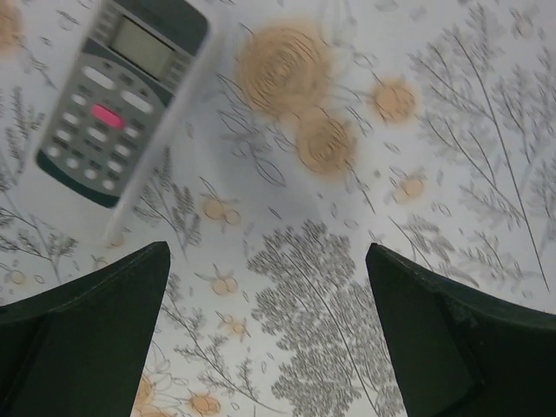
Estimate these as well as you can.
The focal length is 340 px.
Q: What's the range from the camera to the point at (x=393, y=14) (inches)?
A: 6.1
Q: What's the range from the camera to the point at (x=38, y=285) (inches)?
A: 8.1
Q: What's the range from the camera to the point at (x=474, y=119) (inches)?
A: 6.6
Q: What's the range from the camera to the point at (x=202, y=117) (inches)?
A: 6.7
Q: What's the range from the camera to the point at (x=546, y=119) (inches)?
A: 6.5
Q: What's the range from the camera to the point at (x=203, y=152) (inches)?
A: 7.0
